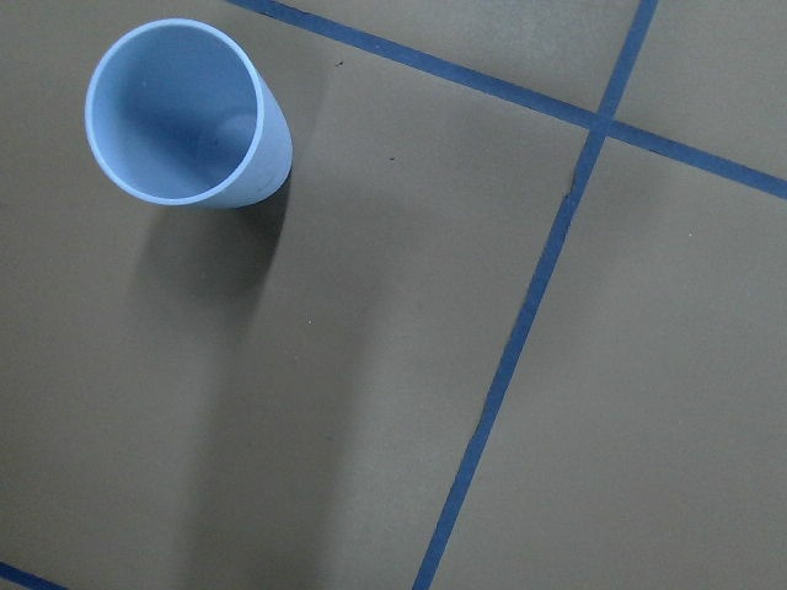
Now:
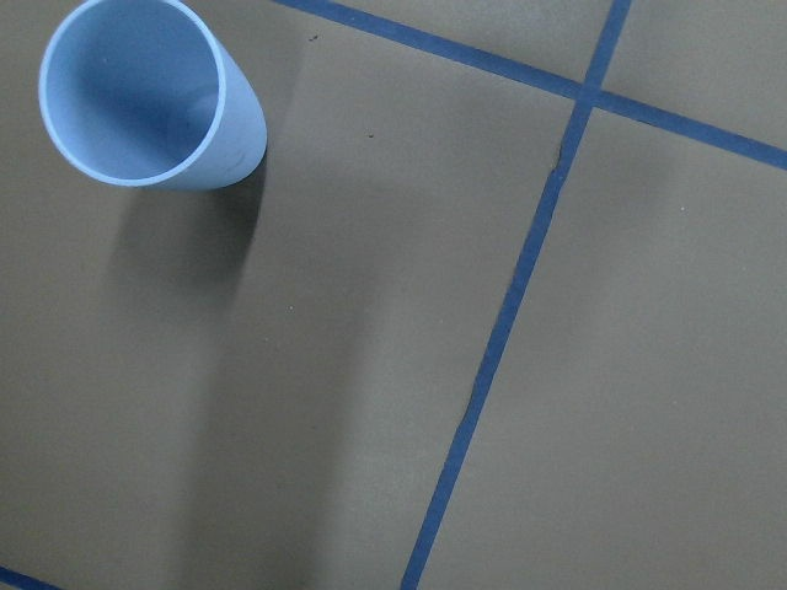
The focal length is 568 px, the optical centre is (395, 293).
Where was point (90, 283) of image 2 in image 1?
[115, 293]
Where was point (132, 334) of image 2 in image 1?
[154, 344]
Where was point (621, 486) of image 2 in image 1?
[626, 502]
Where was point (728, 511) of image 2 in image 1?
[730, 530]
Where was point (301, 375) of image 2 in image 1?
[318, 388]
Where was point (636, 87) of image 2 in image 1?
[647, 119]
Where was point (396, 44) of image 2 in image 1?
[418, 72]
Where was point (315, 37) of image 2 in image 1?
[341, 63]
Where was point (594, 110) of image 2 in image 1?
[607, 139]
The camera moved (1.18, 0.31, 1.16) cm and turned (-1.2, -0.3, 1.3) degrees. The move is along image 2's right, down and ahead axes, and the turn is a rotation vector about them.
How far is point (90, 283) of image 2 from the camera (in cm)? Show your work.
Same point in image 1: (115, 293)
Lens distortion: small
Corrected for the turn = (115, 293) rotated by (1.2, 0.3, -1.3) degrees = (119, 287)
Parallax in x = 119 - 90 = 29 px
Pixels from centre = 119 - 395 = -276 px
Depth = (focal length * move right - pixels from centre * move ahead) / parallax = (568 * 1.18 - (-276) * 1.16) / 29 = (670.24 - (-320.16)) / 29 = 990.4 / 29 = 34.2 cm
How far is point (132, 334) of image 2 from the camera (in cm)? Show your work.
Same point in image 1: (154, 344)
Lens distortion: small
Corrected for the turn = (154, 344) rotated by (1.2, 0.3, -1.3) degrees = (159, 337)
Parallax in x = 159 - 132 = 27 px
Pixels from centre = 159 - 395 = -236 px
Depth = (focal length * move right - pixels from centre * move ahead) / parallax = (568 * 1.18 - (-236) * 1.16) / 27 = (670.24 - (-273.76)) / 27 = 944 / 27 = 35.0 cm
